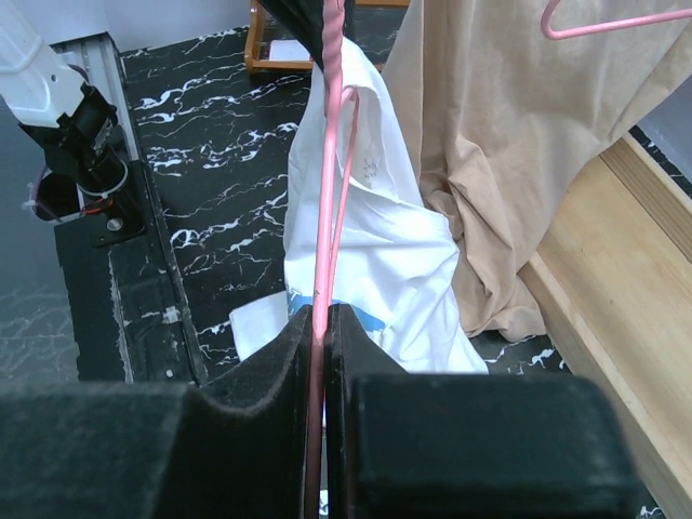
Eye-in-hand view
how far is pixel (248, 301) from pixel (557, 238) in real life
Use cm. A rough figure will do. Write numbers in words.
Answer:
Forty centimetres.
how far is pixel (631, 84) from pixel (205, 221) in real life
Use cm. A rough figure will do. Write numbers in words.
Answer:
Fifty-two centimetres.
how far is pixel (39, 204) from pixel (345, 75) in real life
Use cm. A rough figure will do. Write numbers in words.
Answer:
Fifty-four centimetres.
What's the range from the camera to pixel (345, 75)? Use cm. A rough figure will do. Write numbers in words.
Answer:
Twenty-three centimetres.
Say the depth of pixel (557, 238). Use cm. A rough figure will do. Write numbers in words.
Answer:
Fifty-five centimetres.
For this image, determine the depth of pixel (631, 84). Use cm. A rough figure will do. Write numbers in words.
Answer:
Forty-five centimetres.
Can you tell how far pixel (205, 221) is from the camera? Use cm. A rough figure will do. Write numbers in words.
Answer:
Fifty-six centimetres.
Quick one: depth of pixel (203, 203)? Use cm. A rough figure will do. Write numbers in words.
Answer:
Fifty-seven centimetres.
